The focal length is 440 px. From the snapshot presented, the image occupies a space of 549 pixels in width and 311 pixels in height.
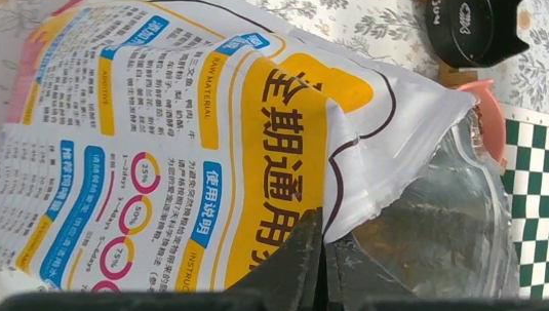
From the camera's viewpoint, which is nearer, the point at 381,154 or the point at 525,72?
the point at 381,154

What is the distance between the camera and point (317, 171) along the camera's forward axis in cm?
14.1

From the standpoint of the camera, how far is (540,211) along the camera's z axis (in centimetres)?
66.5

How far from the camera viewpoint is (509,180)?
24.54 inches

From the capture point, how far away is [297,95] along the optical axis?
0.497ft

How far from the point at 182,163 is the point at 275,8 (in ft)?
1.00

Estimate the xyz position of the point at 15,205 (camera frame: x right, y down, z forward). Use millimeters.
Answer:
(-138, 27, 254)

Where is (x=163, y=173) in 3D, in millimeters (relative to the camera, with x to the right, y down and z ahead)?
(-45, 8, 188)

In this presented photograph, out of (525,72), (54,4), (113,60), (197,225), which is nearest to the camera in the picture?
(197,225)

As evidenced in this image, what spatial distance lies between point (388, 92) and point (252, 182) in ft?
0.20

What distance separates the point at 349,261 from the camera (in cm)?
9.5

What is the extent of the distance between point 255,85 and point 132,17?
0.322 feet

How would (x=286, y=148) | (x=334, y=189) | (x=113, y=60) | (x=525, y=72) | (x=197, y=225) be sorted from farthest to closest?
1. (x=525, y=72)
2. (x=113, y=60)
3. (x=197, y=225)
4. (x=286, y=148)
5. (x=334, y=189)

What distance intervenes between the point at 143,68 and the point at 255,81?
63 millimetres

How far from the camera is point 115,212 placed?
0.20 meters

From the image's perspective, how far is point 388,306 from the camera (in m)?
0.03

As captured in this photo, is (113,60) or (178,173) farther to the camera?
(113,60)

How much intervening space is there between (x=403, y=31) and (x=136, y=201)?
425 mm

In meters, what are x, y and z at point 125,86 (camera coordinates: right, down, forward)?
(-0.065, -0.031, 0.206)

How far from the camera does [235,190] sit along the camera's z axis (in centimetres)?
16.5

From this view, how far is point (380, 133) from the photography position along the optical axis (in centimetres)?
15.2

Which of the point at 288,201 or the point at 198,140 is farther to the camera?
the point at 198,140

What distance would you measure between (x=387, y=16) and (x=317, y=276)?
1.546 feet
